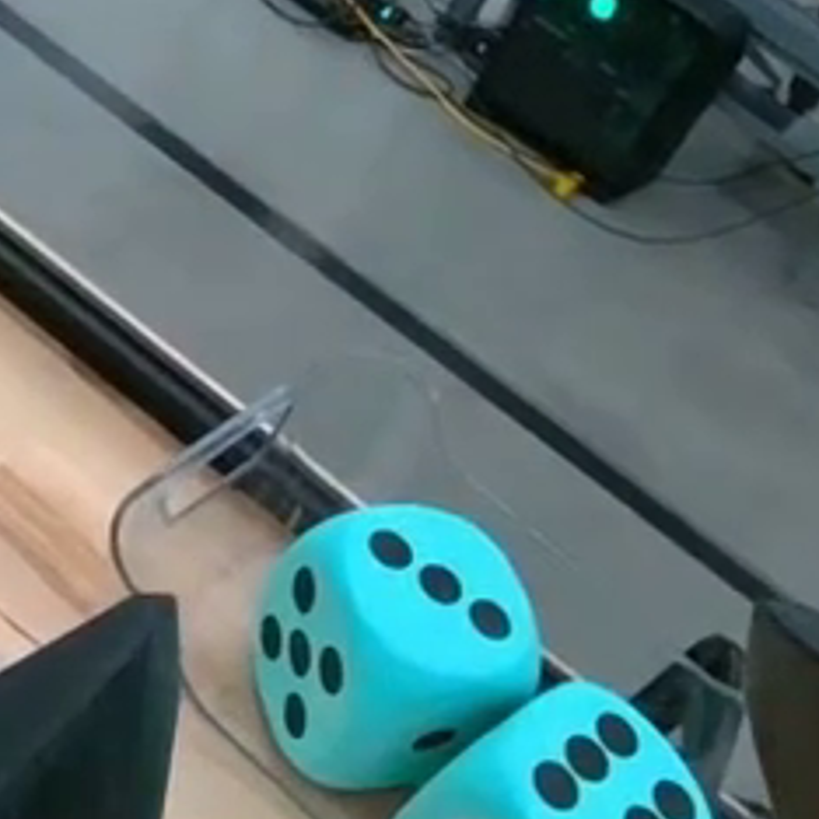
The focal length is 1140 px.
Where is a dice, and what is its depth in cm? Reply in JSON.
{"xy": [397, 659], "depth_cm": 38.0}
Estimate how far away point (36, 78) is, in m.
2.234
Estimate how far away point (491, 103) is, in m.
2.925
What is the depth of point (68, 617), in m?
0.435
